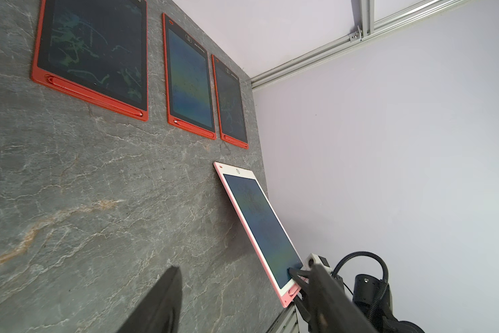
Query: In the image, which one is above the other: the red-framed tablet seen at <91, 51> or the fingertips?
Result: the red-framed tablet seen at <91, 51>
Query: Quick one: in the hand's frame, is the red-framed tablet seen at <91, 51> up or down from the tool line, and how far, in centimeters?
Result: 6.4 up
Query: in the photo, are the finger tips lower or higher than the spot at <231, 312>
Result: higher
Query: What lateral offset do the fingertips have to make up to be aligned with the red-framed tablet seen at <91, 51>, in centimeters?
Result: 19.6 to the left
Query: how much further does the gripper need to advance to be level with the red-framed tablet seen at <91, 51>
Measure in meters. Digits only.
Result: 0.258
